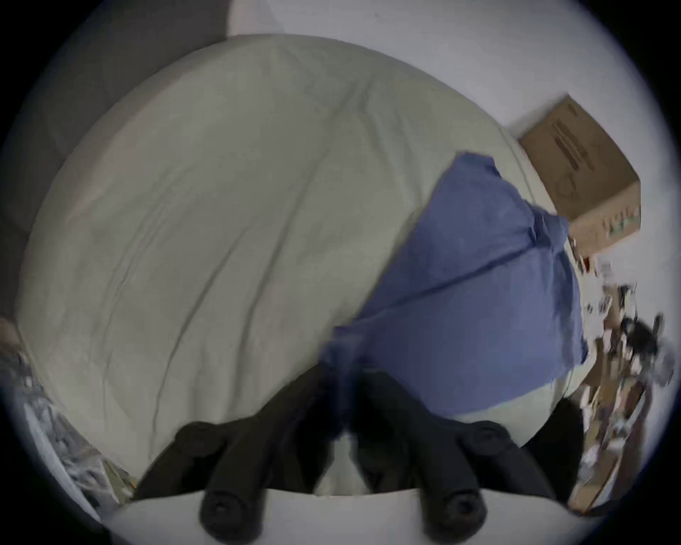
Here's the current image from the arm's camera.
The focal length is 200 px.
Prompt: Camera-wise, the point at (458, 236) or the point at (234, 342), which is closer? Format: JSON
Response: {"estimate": "point at (234, 342)"}

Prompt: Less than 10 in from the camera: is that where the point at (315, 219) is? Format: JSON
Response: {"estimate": true}

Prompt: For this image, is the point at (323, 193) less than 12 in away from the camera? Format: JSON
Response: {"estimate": true}

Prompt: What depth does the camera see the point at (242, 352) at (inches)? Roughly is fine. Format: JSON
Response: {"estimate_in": 4}

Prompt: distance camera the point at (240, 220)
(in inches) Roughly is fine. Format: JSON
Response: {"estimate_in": 5}

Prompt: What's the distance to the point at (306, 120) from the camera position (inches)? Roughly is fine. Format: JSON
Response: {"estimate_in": 7}

